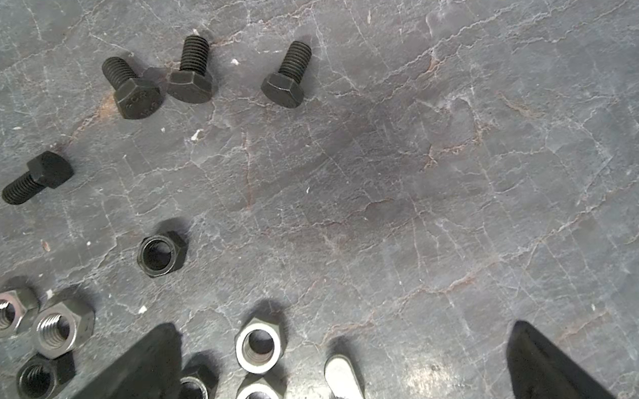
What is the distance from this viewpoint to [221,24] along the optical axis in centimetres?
20.3

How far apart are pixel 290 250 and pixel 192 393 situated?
0.082 m

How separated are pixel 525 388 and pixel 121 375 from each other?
0.096 meters

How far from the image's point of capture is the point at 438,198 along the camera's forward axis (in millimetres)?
194

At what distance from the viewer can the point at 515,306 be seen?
0.190 meters

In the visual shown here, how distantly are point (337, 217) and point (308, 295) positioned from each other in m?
0.043

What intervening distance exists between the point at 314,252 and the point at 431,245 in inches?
2.61

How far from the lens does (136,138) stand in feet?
0.676

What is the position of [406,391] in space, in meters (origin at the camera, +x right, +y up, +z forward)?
(0.048, -0.095, 0.194)

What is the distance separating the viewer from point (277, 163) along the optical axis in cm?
20.0

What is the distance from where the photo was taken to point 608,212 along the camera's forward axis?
0.614 ft

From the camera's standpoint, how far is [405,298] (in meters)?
0.194

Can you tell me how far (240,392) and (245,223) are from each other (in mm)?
79

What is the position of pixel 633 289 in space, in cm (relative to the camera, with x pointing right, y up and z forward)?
(17.7, -4.7, 18.6)

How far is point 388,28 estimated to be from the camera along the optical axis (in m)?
0.196

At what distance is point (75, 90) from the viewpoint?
0.209 metres

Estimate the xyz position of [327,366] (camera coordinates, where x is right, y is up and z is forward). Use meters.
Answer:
(0.005, -0.079, 0.188)

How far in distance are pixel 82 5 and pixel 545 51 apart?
0.942 feet
